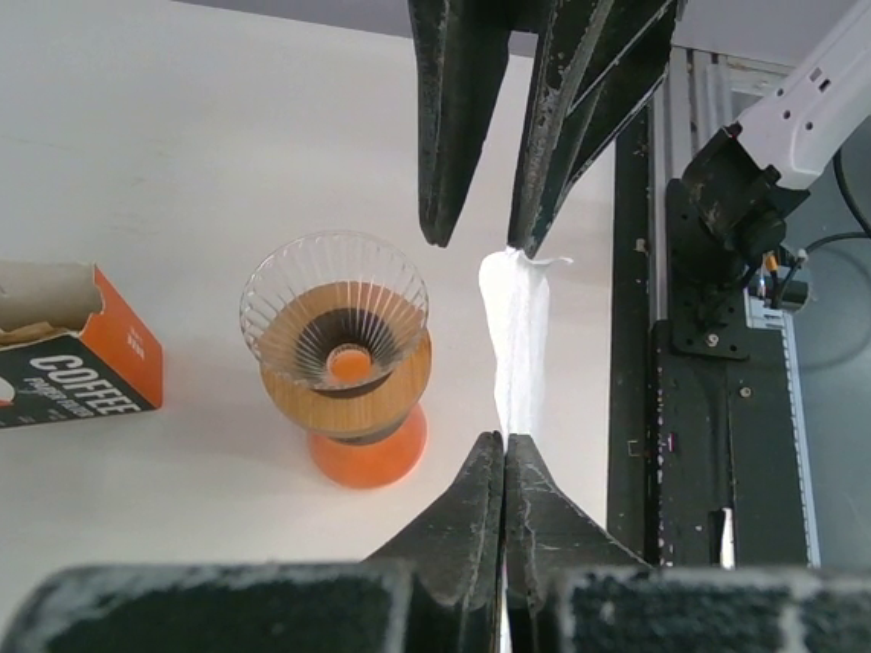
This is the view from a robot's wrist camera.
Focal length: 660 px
Question: How should I move, left or right, to get my gripper in line with the box located at 84,374?
Answer: Left.

Question: The filter located at 336,296, left of the hand or right of it?
Answer: Left.

Question: How much more must the gripper move forward for its fingers to be level with the filter located at 336,296 (centimetres)? Round it. Don't use digits.
Answer: Twenty centimetres.

Question: tcp to the box located at 84,374 along the approach axis, how far
Report lengths in centimetres. Round it. Don't use digits.
Answer: Nineteen centimetres.

